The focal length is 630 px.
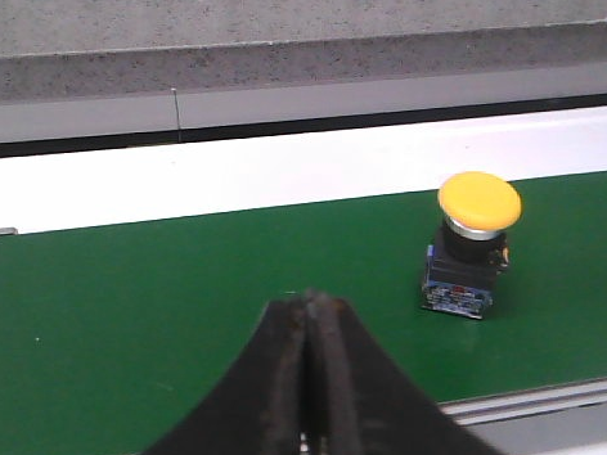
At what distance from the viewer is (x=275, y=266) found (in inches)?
14.36

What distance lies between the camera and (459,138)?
57.1 cm

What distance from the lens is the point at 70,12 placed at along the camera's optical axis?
0.521 metres

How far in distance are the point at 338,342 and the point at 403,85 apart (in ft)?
1.617

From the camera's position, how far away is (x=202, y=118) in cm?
55.2

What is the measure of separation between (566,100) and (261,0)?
311 mm

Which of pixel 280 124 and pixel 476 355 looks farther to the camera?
pixel 280 124

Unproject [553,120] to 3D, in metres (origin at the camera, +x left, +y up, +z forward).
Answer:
(-0.237, 0.102, 0.597)

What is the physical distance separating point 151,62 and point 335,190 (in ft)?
0.585

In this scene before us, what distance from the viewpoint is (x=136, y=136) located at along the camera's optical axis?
55.5 cm

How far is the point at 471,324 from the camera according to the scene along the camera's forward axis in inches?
13.34

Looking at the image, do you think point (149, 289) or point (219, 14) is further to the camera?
point (219, 14)

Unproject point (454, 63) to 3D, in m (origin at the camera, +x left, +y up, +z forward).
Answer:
(-0.131, 0.143, 0.544)

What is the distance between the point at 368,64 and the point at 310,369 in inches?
17.84

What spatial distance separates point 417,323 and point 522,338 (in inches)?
2.13

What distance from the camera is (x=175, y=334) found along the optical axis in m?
0.329

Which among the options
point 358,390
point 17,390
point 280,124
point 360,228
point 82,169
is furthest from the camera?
point 280,124

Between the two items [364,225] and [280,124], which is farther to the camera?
[280,124]

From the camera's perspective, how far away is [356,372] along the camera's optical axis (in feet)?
0.292

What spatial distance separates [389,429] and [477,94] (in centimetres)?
55.7

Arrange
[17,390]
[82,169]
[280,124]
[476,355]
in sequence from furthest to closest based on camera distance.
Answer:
[280,124] > [82,169] > [476,355] > [17,390]

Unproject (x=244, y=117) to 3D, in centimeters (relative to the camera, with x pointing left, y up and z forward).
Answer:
(5.2, 9.8, 55.9)

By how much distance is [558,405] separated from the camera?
0.323m
